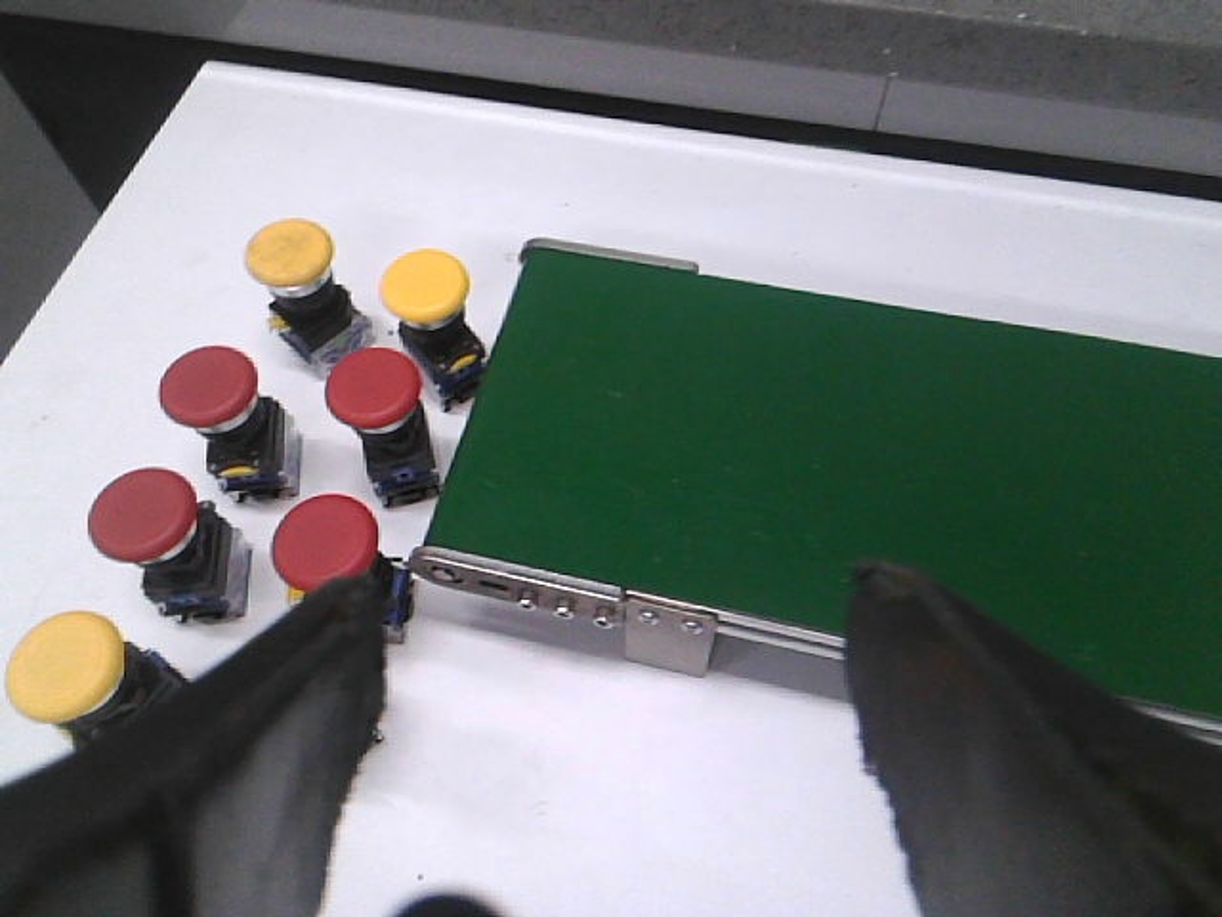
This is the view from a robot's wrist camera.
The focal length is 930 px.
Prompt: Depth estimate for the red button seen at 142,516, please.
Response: 0.346 m.

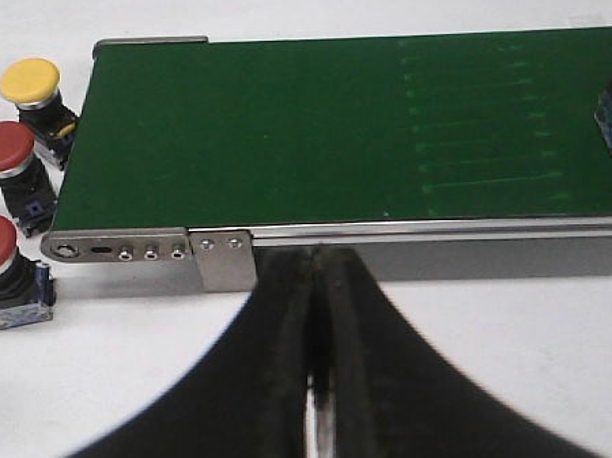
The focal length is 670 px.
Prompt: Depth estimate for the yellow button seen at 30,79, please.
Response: 0.432 m.

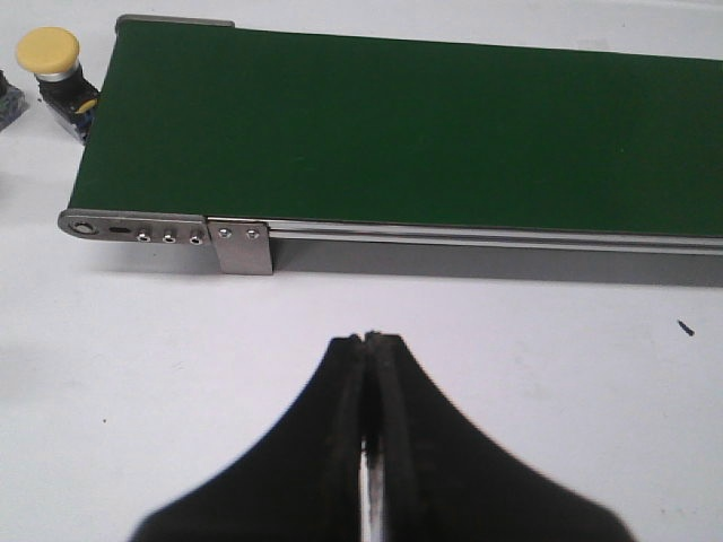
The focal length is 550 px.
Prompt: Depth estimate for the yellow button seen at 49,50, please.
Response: 0.352 m.

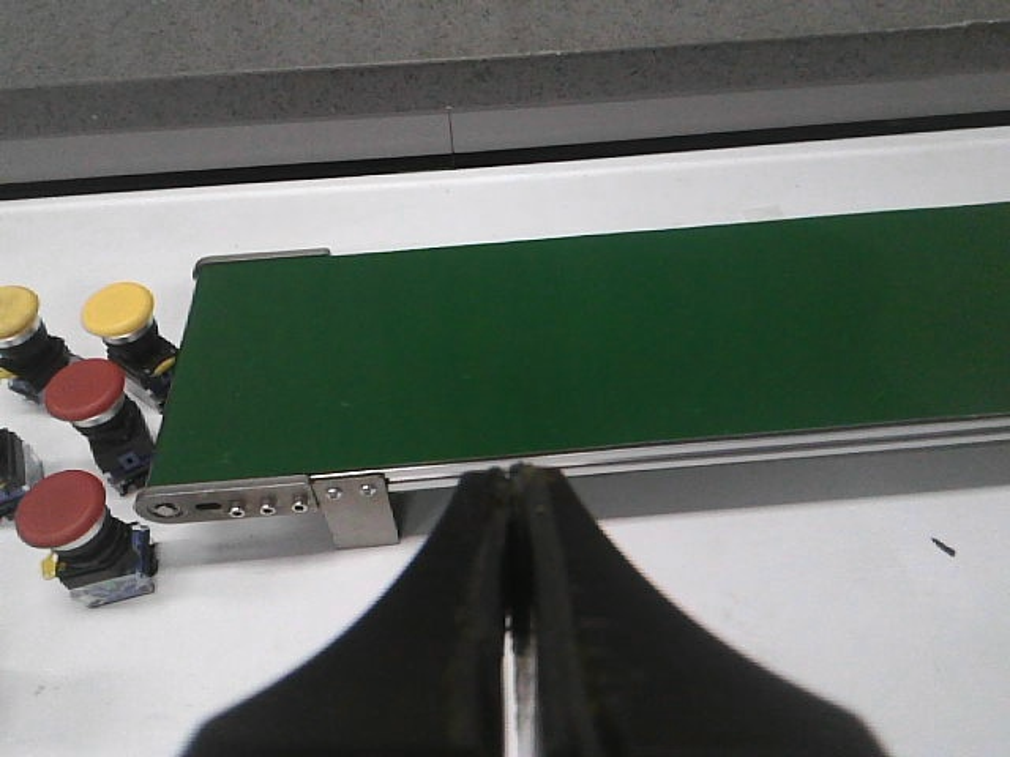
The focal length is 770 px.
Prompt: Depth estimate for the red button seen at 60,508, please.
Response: 0.348 m.

